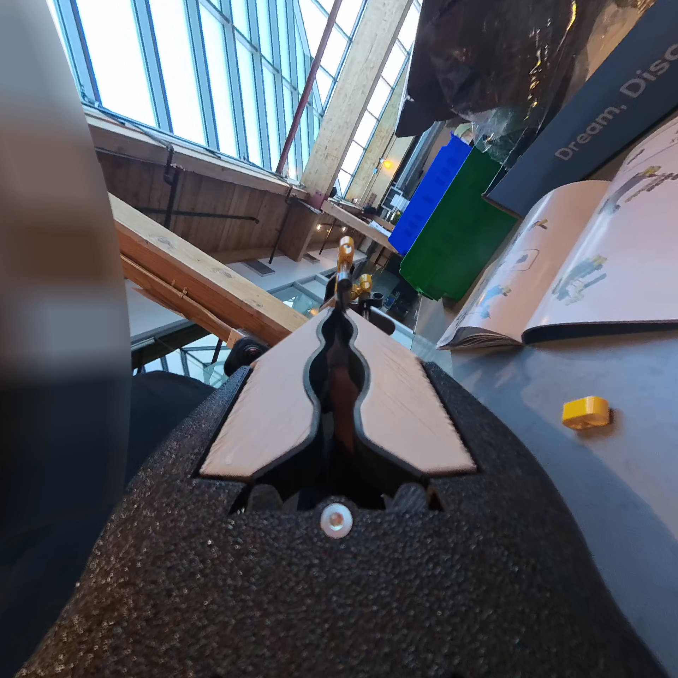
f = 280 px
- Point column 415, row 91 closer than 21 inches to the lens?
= yes
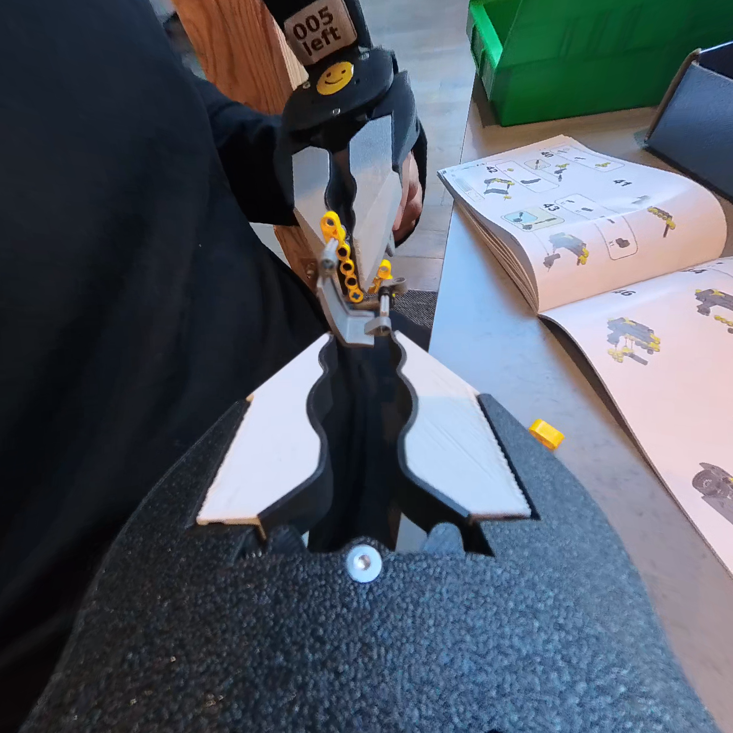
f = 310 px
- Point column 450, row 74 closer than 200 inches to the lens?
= yes
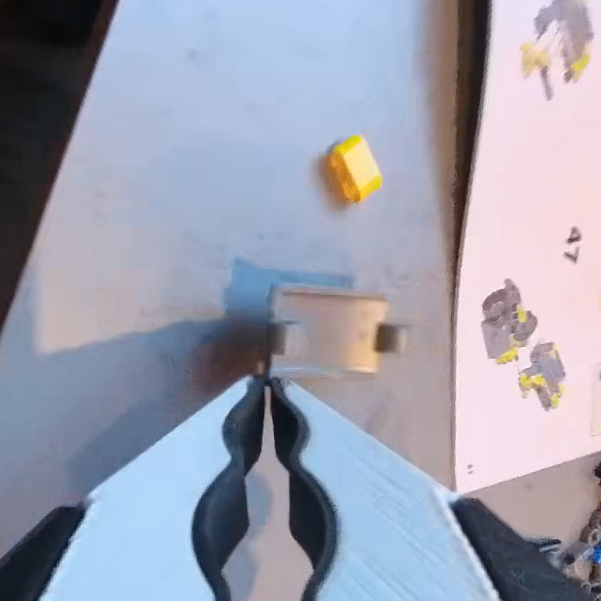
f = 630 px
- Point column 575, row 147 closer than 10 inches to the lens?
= yes
